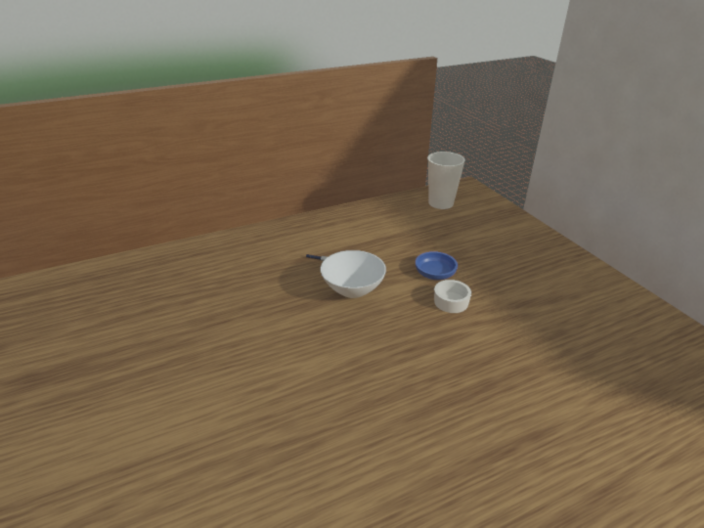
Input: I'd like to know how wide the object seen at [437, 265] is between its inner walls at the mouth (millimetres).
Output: 67 mm.
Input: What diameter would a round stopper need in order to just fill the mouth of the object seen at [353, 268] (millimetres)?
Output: 104 mm.
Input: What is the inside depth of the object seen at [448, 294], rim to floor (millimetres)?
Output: 21 mm.
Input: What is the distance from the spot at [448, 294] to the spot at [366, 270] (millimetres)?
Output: 145 mm.
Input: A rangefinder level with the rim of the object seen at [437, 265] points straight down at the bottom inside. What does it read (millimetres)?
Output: 14 mm.
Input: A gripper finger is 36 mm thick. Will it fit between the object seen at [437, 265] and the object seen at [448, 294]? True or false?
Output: False.
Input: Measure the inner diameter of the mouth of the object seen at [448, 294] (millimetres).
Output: 49 mm.
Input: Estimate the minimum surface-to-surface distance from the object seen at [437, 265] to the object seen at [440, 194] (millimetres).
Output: 199 mm.
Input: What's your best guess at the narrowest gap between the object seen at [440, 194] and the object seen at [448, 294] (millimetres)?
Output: 289 mm.
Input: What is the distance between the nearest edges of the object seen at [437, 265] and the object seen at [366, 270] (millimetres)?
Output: 73 mm.
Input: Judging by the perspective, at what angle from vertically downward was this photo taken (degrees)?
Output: 55°.
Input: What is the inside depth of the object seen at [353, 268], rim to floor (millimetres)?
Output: 43 mm.
